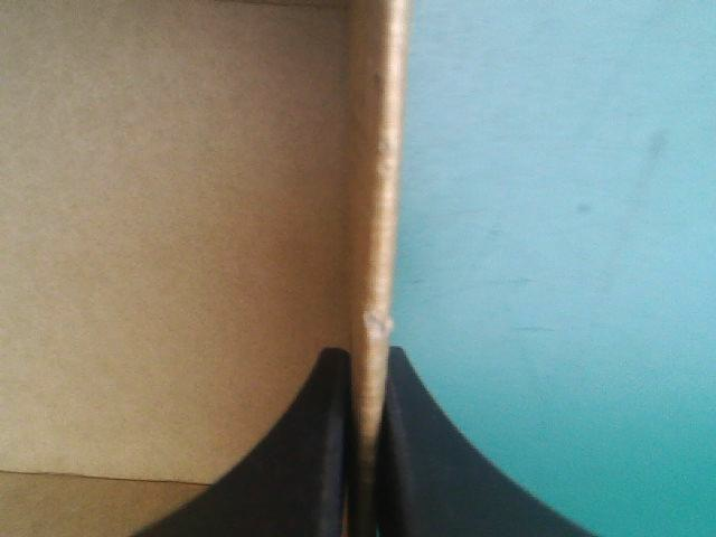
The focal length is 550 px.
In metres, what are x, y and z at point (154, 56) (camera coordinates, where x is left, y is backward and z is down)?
(0.059, -0.164, -0.055)

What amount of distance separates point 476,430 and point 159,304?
0.14m

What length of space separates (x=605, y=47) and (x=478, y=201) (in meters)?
0.08

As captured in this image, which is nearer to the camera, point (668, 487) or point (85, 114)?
point (85, 114)

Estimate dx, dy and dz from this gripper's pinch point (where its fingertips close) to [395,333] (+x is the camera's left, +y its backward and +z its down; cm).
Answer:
(-1.5, -10.9, 0.6)

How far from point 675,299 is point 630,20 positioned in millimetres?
117

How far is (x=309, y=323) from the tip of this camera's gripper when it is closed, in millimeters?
69

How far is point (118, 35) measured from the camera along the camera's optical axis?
6.39 inches

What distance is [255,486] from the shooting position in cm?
6.9

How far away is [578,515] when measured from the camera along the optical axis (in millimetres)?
250

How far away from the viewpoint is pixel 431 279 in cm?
22.9

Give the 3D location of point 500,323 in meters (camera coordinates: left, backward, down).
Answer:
(-0.061, -0.235, 0.035)

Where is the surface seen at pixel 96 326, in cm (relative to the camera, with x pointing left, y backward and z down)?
(8.7, -18.7, 2.8)

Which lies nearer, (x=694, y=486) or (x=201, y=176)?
(x=201, y=176)

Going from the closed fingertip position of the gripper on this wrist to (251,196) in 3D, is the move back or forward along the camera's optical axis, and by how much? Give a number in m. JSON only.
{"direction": "forward", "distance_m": 0.054}

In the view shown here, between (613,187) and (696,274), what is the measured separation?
0.06 m

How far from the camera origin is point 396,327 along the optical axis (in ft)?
0.76

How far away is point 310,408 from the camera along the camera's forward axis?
0.09 metres

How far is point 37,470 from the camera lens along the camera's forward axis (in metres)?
0.20

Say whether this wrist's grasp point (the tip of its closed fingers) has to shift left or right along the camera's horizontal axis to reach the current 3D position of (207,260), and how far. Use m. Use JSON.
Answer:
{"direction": "left", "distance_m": 0.050}

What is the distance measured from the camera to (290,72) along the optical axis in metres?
0.17

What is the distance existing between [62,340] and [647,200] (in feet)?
0.76

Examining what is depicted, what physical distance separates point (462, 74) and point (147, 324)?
0.15 meters

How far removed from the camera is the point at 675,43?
22.2 cm

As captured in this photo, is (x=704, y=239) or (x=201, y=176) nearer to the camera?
(x=201, y=176)
